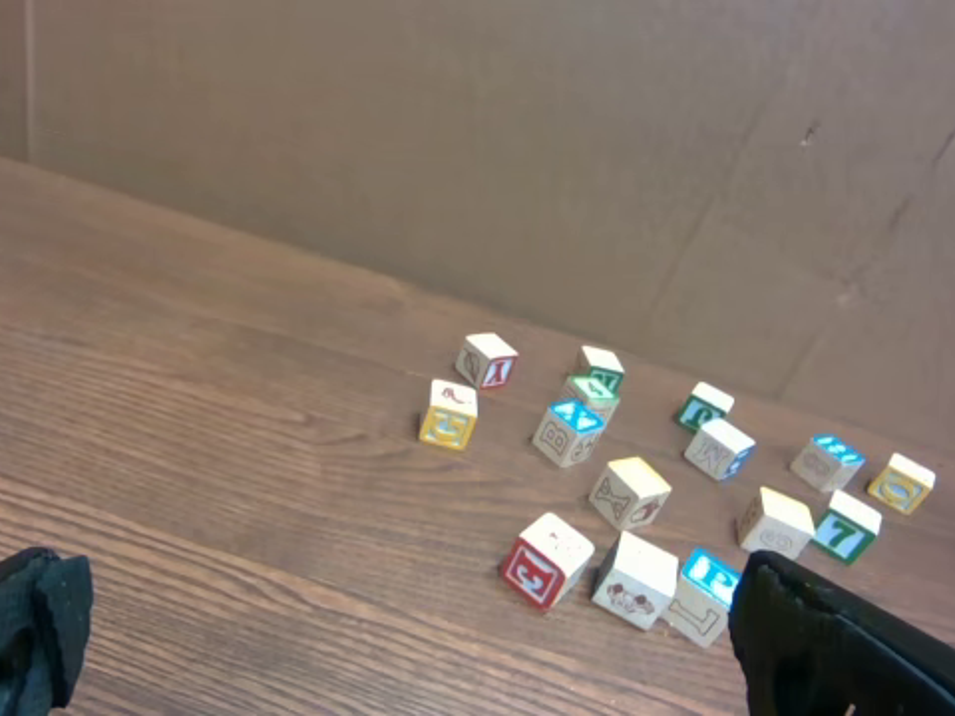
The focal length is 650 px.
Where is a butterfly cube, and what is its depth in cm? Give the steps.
Pixel: (550, 555)
Edges: (518, 592), (574, 529)
Size in pixels = √((574 − 518)² + (592 − 529)²) = 84 px
Real size ≈ 4.2 cm
Distance from the camera = focal length × real size ÷ size in pixels = 650 × 4.2 ÷ 84 = 32.5 cm
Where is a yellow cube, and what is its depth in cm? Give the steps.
Pixel: (898, 488)
Edges: (890, 506), (914, 462)
Size in pixels = √((914 − 890)² + (506 − 462)²) = 50 px
Real size ≈ 3.8 cm
Distance from the camera = focal length × real size ÷ size in pixels = 650 × 3.8 ÷ 50 = 49.4 cm
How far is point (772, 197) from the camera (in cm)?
54.6
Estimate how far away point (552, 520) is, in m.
0.332
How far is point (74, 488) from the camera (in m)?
0.308
